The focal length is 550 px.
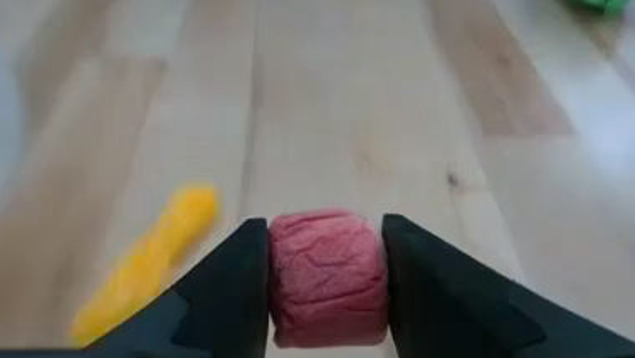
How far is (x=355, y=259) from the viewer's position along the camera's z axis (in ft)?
0.331

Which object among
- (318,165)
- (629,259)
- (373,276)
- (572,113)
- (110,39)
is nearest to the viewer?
(373,276)

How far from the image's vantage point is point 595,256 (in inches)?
7.21

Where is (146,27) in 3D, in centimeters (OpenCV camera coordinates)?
(-9.7, -8.6, 29.7)

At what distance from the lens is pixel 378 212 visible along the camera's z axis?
195 mm

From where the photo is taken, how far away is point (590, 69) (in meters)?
0.267

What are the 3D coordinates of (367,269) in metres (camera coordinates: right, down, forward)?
(0.009, 0.016, 0.101)

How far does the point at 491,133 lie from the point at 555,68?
0.222ft

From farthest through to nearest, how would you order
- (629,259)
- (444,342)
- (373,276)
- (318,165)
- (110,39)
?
(110,39)
(318,165)
(629,259)
(373,276)
(444,342)

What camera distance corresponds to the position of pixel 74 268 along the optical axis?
172mm

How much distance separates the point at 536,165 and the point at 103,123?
0.179 metres

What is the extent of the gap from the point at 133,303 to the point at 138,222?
0.128ft

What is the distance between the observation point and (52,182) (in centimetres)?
20.1

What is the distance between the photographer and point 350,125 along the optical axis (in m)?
0.232

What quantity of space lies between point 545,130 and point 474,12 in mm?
110

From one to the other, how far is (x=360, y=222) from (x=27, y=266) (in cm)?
12.4

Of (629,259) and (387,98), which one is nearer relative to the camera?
(629,259)

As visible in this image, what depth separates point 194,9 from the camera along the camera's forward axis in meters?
0.314

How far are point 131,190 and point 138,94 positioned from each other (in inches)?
2.58

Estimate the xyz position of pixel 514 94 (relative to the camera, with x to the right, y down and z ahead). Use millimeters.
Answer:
(88, -38, 250)

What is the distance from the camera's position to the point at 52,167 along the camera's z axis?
0.683 ft

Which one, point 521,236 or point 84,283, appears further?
point 521,236
